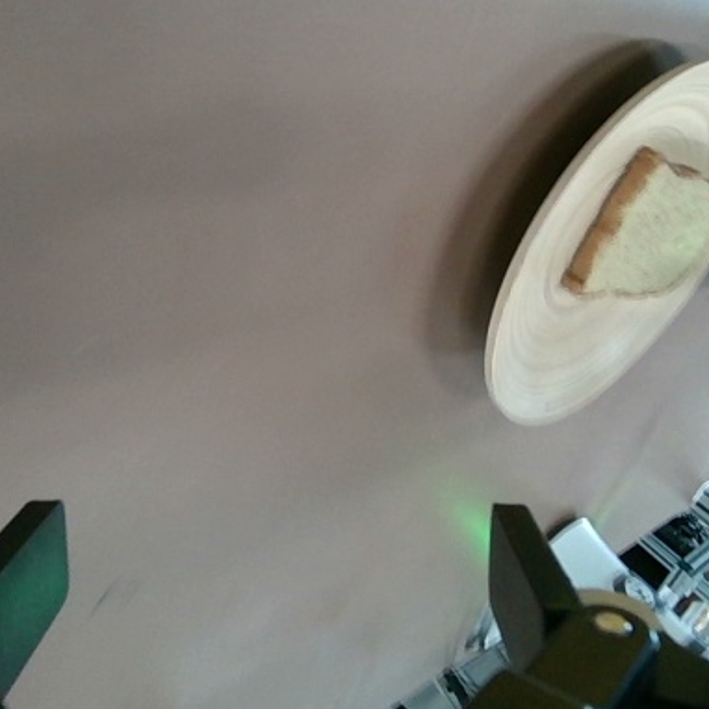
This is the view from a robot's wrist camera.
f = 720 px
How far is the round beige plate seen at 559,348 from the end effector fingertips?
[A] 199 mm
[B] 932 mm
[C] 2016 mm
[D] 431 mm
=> D
